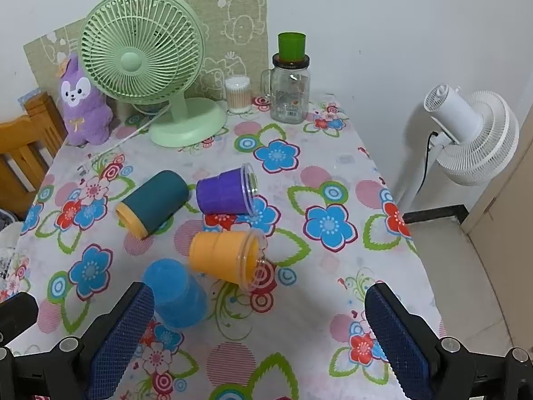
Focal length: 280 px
Query: If the purple plush and the blue cup at pixel (x=181, y=300) were swept rightward together in the camera's view, which of the purple plush or the blue cup at pixel (x=181, y=300) would be at the back, liable to be bumped from behind?
Result: the purple plush
Query: After rotating the image a quarter turn to the right, would the purple plush sit below or above the orange cup at pixel (x=229, y=255)?
Result: above
Query: Turning the picture a quarter turn clockwise, is the orange cup at pixel (x=229, y=255) then above or below the green desk fan?
Result: below
Query: Suppose two copies of the green desk fan slid sideways at the same speed in opposite directions. Which way, right or left, is the one that exits the photo first going?
Result: left
